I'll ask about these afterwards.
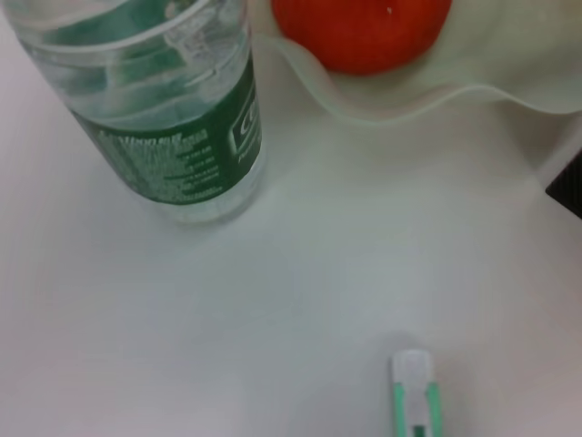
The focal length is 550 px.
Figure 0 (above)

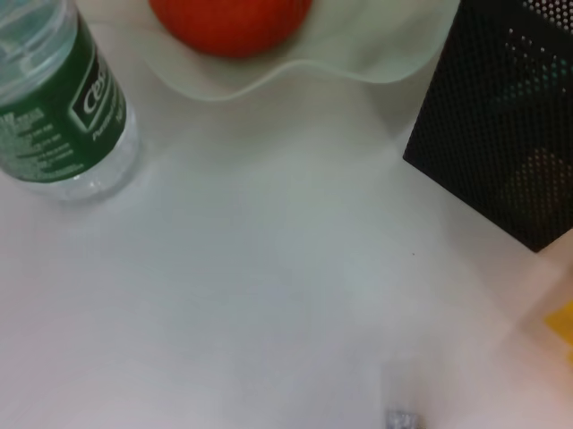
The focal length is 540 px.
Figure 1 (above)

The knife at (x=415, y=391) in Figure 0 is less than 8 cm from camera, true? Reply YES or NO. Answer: NO
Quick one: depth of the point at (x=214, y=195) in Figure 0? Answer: 20.1 cm
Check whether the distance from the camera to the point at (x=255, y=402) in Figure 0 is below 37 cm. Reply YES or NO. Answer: YES
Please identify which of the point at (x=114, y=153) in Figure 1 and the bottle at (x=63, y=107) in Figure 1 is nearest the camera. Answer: the bottle at (x=63, y=107) in Figure 1
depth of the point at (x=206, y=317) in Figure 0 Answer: 21.6 cm
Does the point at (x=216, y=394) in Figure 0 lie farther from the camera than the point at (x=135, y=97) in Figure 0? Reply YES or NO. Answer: YES
